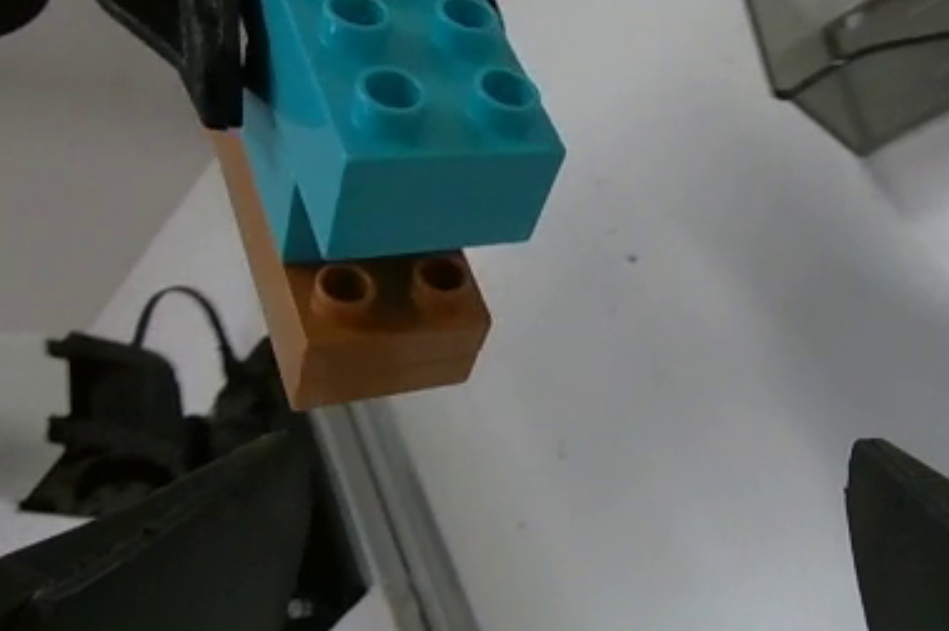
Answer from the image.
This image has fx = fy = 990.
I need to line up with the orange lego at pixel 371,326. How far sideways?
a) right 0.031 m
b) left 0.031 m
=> b
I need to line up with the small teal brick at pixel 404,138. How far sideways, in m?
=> Left 0.020 m
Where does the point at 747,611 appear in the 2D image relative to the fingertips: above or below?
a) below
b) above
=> a
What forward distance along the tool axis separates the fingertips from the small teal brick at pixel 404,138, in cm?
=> 1.4 cm
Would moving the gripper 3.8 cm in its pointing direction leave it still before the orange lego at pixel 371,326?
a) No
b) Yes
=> a
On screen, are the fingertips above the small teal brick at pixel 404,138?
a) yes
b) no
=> b
